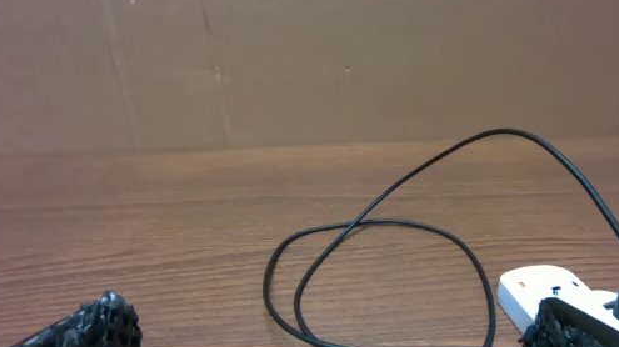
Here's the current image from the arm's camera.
Prompt: Depth estimate for pixel column 584, row 236, please. Reply in plain English.
Response: Its depth is about 395 mm.

Prompt: Pick the nearer of pixel column 495, row 235 and pixel column 329, row 38. Reply in plain English.
Response: Pixel column 495, row 235 sits closer.

Prompt: depth of pixel column 229, row 10
Reply in plain English.
Response: Estimated at 567 mm.

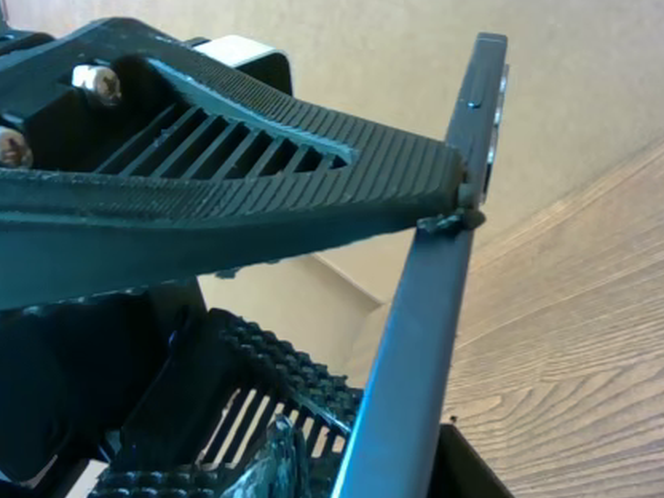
Prompt: Depth estimate for pixel column 366, row 458, please. Reply in plain English.
Response: Its depth is about 57 mm.

Prompt: Pick the nearer of pixel column 42, row 396 and pixel column 109, row 102. Reply in plain English.
Response: Pixel column 109, row 102 sits closer.

Prompt: depth of pixel column 433, row 339
Reply in plain English.
Response: Estimated at 64 mm.

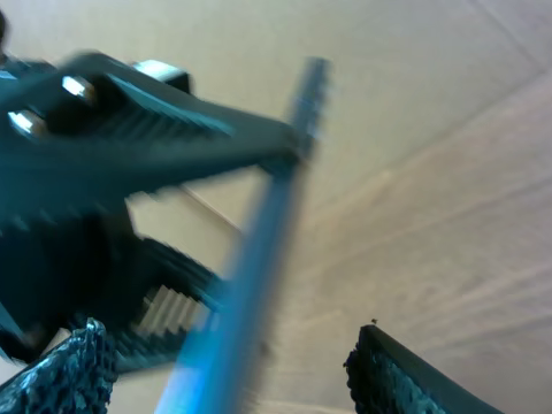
Prompt: Depth estimate for pixel column 93, row 222, please. Reply in plain English.
Response: Its depth is about 135 mm.

Prompt: Pick the nearer of pixel column 438, row 87 and pixel column 320, row 217. Reply in plain English.
Response: Pixel column 438, row 87 sits closer.

Prompt: depth of pixel column 12, row 322
Reply in plain English.
Response: Estimated at 100 mm.

